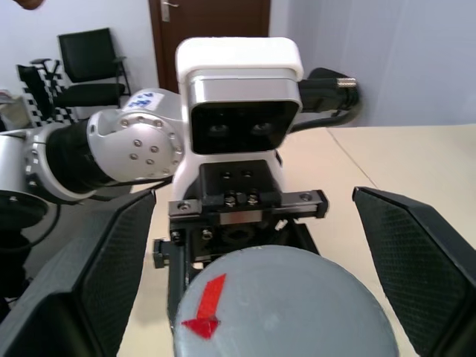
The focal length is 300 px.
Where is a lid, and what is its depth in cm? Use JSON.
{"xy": [279, 304], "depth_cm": 6.8}
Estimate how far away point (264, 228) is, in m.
0.145
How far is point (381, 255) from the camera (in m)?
0.083
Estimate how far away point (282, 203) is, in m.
0.139
